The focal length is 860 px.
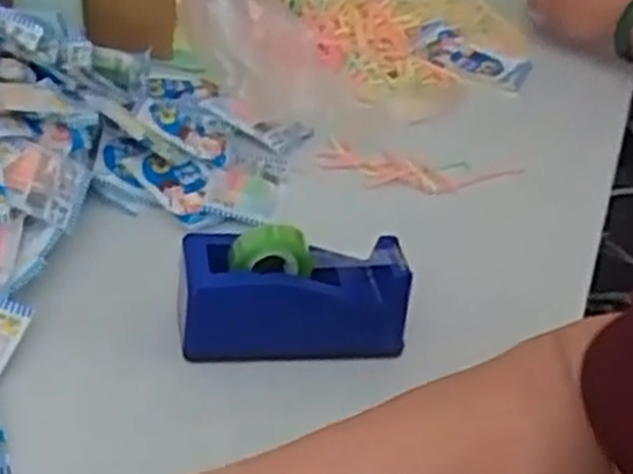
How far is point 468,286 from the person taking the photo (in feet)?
2.59

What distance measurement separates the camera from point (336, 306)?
0.56m

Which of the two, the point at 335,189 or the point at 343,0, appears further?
the point at 343,0

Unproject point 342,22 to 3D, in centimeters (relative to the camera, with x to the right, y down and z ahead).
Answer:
(2.1, -21.3, 92.5)

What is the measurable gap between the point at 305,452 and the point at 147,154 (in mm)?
399

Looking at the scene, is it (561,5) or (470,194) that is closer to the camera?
(470,194)

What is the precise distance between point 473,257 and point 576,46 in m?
0.29

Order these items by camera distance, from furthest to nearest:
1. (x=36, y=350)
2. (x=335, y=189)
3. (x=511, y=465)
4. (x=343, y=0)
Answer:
(x=343, y=0) → (x=335, y=189) → (x=36, y=350) → (x=511, y=465)

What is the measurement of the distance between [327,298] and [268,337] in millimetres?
45

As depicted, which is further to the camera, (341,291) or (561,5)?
(561,5)

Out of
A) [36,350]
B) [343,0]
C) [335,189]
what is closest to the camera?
[36,350]

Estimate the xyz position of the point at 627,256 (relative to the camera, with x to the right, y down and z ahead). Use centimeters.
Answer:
(30.4, 2.4, 93.7)

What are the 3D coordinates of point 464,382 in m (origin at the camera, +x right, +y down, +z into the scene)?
(0.067, 0.067, 0.408)

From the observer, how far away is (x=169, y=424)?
632mm

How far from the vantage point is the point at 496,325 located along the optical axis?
0.80 metres

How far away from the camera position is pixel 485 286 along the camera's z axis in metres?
0.79

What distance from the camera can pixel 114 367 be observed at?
0.60 metres

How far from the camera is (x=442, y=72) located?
0.92m

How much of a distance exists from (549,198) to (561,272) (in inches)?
2.63

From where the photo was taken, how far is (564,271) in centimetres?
81.3

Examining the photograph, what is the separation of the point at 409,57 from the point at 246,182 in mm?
260

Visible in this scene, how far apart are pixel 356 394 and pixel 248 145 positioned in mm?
237

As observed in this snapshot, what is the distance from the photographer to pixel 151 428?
0.62m
